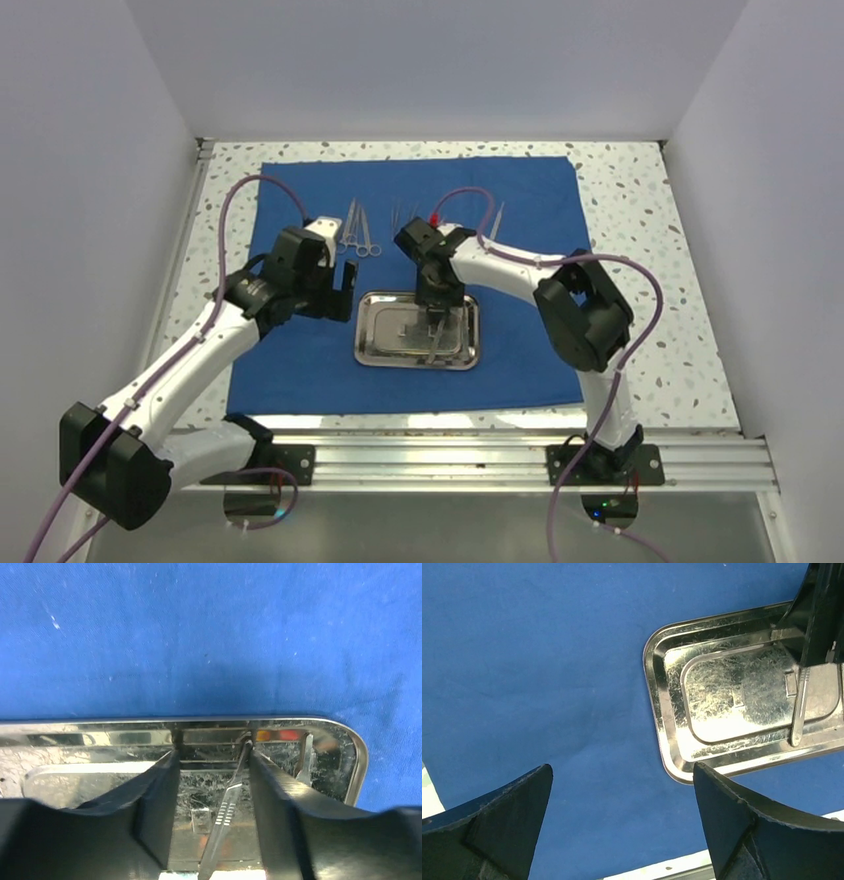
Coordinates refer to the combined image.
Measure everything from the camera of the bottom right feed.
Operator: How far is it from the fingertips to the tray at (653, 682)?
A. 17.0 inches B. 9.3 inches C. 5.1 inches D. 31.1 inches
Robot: C
